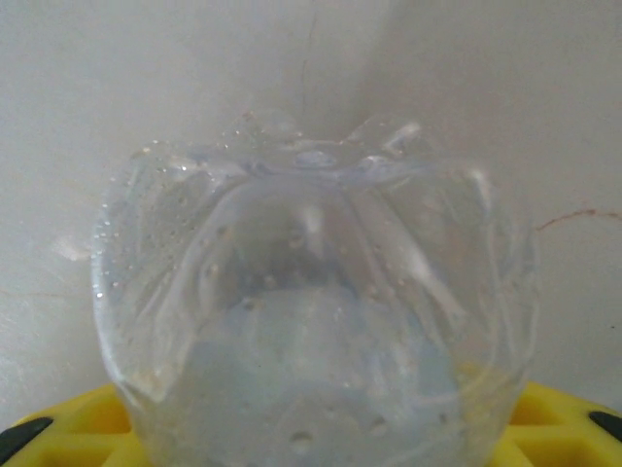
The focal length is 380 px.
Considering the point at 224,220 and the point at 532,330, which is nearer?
the point at 224,220

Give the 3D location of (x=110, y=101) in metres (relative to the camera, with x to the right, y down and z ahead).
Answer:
(-0.043, -0.028, 0.081)

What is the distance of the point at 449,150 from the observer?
9.4 centimetres

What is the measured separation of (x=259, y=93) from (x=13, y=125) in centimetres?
5.3

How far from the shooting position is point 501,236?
0.350 ft

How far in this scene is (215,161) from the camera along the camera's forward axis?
3.52 inches

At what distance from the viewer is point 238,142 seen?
88 millimetres

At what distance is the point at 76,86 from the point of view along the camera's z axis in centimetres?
7.9

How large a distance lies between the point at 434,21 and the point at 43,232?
0.334ft

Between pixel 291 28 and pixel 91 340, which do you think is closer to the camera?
pixel 291 28

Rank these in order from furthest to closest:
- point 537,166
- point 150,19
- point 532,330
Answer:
point 532,330, point 537,166, point 150,19

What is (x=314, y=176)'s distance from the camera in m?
0.093

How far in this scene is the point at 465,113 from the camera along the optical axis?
91 mm

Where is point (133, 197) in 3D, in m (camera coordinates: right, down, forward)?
(-0.042, -0.008, 0.091)

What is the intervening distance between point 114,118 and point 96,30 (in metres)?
0.017

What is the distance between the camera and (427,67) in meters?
0.085

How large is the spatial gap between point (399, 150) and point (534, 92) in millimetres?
34
